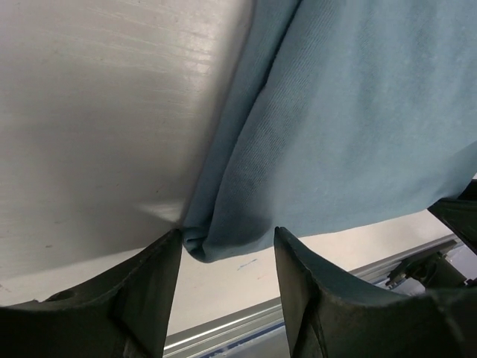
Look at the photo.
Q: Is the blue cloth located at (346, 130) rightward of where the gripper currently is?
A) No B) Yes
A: B
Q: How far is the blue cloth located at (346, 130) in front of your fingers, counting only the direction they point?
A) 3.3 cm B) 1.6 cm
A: A
